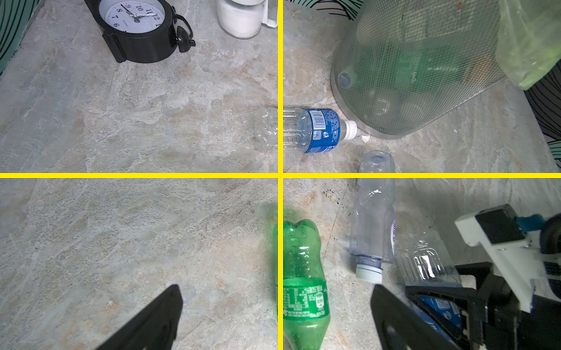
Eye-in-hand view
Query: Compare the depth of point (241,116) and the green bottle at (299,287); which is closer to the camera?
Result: The green bottle at (299,287).
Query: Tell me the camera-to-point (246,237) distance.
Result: 0.272 m.
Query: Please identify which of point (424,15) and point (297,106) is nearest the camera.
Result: Point (424,15).
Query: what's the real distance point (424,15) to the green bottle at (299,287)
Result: 0.319 m.
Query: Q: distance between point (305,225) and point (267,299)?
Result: 0.104 m.
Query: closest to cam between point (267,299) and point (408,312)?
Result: Point (408,312).
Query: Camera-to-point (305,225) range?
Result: 0.243 m.
